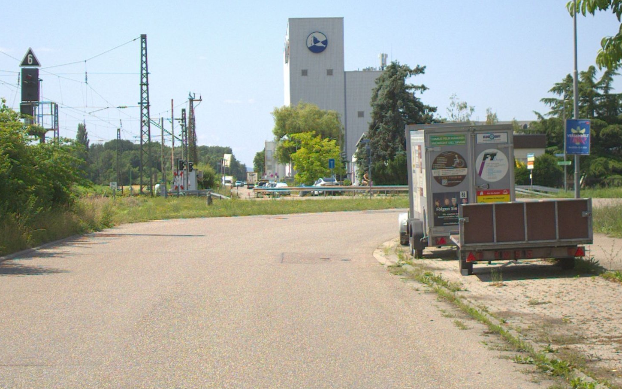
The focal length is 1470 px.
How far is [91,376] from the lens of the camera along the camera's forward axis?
11.0m

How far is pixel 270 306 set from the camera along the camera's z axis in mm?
17241

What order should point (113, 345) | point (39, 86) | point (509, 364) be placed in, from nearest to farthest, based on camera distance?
point (509, 364), point (113, 345), point (39, 86)

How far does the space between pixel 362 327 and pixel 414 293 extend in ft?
14.3

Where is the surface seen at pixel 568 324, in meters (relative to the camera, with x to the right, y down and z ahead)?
(2.64, 1.33, 15.12)

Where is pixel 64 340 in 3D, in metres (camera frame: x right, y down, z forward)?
(-2.26, 1.33, 13.44)

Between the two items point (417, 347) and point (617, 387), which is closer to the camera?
point (617, 387)

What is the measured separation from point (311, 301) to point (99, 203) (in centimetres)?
2574

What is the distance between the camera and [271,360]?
12.0 meters

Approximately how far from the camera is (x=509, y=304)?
17503mm

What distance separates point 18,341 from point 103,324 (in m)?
1.71

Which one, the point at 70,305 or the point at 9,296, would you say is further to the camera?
the point at 9,296

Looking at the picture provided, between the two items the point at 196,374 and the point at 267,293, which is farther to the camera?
the point at 267,293

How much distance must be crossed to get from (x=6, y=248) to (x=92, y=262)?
1.91 meters

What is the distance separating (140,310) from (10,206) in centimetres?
1535

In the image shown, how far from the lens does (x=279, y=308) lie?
55.5 ft

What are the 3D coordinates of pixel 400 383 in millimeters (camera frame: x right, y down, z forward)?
(657, 1381, 10821)

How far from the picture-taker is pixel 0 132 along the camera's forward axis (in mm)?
27940

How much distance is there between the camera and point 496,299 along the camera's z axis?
18133mm

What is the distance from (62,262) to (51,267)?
1215 mm

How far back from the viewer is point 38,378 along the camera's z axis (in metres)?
10.9

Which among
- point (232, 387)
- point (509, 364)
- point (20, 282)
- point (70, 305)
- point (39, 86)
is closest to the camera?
point (232, 387)

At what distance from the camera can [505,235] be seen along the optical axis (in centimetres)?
2120
